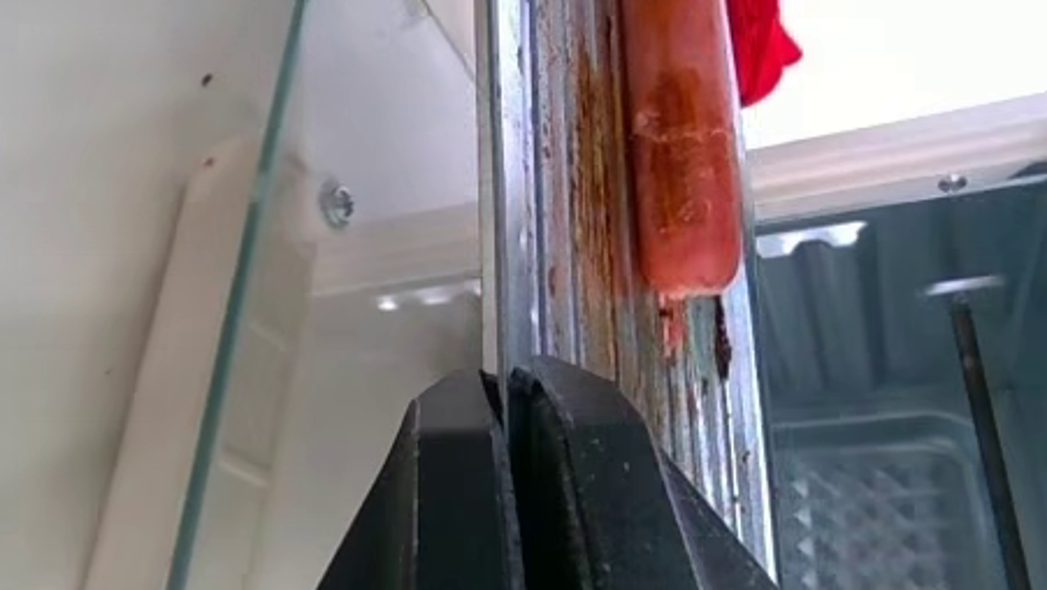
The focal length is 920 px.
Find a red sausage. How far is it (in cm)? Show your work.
Position in the image: (679, 63)
Opposite edges: (626, 29), (725, 23)
Size in the image = sqrt((725 - 626)**2 + (29 - 23)**2) = 99 px
Physical size ~ 1.7 cm
Distance = focal length * physical size / size in the image = 920 * 1.7 / 99 = 15.8 cm
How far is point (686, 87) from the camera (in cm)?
15.2
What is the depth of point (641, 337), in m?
0.15
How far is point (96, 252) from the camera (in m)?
0.18
